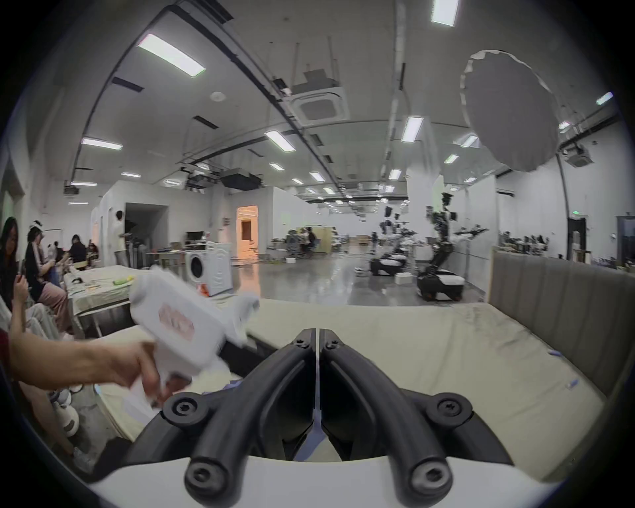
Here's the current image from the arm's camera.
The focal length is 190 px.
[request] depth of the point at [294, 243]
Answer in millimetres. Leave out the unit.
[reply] 7218
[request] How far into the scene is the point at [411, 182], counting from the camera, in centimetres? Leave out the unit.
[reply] 557.9
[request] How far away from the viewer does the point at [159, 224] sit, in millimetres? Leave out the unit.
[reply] 5628
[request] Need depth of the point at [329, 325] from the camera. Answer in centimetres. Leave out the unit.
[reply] 87.7
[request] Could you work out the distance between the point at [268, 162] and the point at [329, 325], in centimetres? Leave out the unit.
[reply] 900.6
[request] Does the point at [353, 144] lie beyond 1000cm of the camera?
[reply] no
